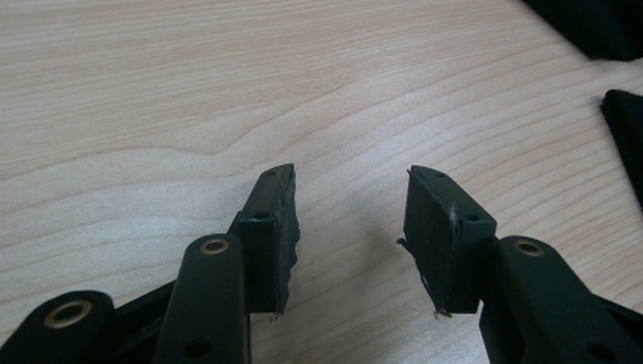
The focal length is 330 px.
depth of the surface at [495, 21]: 6.8 in
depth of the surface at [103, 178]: 4.4 in
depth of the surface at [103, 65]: 5.1 in
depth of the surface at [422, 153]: 5.2 in
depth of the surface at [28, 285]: 3.7 in
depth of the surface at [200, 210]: 4.4 in
